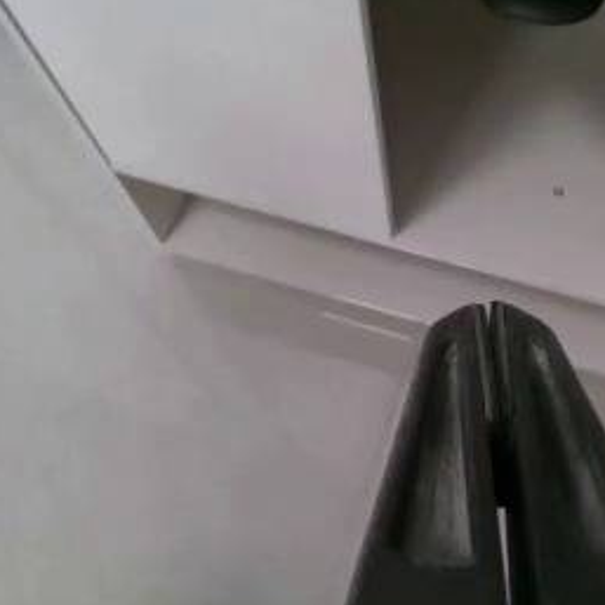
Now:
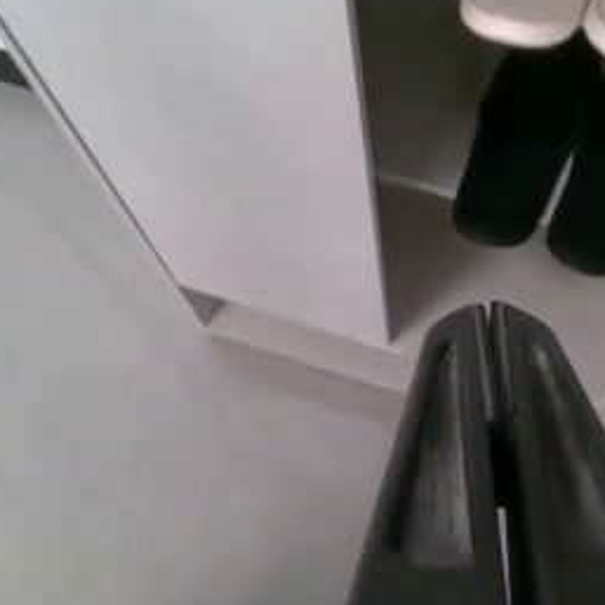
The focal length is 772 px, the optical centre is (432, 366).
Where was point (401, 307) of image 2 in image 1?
[407, 193]
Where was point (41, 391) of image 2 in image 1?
out of view
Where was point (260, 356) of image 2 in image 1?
[230, 281]
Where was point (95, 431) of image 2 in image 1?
[21, 377]
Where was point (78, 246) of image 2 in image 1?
[13, 157]
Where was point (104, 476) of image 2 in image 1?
[30, 433]
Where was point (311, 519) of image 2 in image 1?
[293, 484]
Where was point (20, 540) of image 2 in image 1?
out of view
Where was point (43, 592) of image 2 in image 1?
out of view
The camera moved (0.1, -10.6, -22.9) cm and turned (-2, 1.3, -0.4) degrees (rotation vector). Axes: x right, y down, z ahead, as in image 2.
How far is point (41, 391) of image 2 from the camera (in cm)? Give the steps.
In image 1: out of view, so can't triangulate
Depth by eye: about 104.0 cm
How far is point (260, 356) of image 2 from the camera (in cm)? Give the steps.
In image 1: (230, 281)
Lens distortion: small
With the camera's turn undone = (230, 281) rotated by (2, -1.3, 0.4) degrees = (211, 252)
Parallax in y = 252 - 356 = -104 px
Pixels from centre = 252 - 366 = -114 px
Depth = (focal length * move down - pixels from centre * move ahead) / parallax = (772 * (-10.6) - (-114) * (-22.9)) / (-104) = (-8183.2 - 2610.6) / (-104) = -10793.8 / (-104) = 103.8 cm
